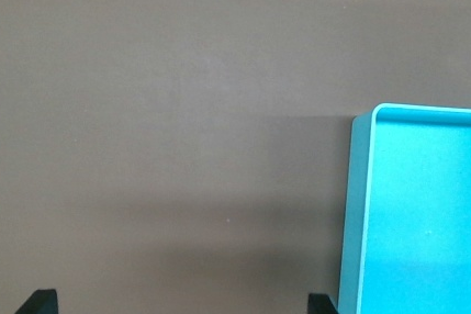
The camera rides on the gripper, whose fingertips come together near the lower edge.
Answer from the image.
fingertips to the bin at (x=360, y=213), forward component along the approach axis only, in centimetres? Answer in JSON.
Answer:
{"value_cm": 30.9}
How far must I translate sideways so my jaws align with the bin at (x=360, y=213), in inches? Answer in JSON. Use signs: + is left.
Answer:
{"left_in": -7.0}
